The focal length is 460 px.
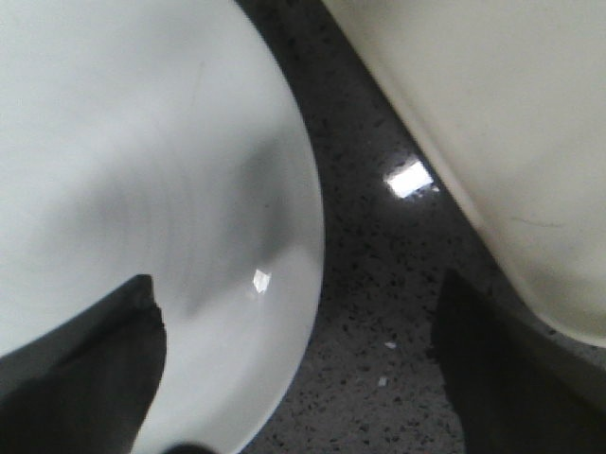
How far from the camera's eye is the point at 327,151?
135 millimetres

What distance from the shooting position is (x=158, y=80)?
0.134m

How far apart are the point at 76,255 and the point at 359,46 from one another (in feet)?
0.346

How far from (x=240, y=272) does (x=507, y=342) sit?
0.266 feet

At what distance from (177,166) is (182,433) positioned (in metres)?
0.083

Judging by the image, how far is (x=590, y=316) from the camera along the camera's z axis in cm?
13.1

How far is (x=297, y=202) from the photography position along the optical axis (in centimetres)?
13.2

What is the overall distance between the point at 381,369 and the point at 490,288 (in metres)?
0.041

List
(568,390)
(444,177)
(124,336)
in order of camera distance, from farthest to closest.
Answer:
(444,177) → (124,336) → (568,390)

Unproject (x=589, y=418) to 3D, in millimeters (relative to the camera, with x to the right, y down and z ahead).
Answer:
(39, 29, 64)

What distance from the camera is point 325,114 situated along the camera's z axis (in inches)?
5.26

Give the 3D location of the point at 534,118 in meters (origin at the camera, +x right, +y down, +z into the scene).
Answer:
(0.063, -0.024, 0.127)

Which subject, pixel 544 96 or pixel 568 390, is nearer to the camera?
pixel 568 390

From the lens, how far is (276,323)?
0.451 feet

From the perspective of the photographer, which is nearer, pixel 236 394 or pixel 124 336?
pixel 124 336

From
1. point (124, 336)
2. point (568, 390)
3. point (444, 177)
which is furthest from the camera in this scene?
point (444, 177)

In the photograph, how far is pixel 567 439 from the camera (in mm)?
68

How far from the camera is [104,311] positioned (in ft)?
0.293

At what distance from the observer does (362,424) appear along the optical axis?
0.149 meters

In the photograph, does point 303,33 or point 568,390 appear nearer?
point 568,390

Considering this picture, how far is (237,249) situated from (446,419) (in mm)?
84

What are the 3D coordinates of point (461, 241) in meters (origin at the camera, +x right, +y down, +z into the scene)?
(0.046, 0.010, 0.136)
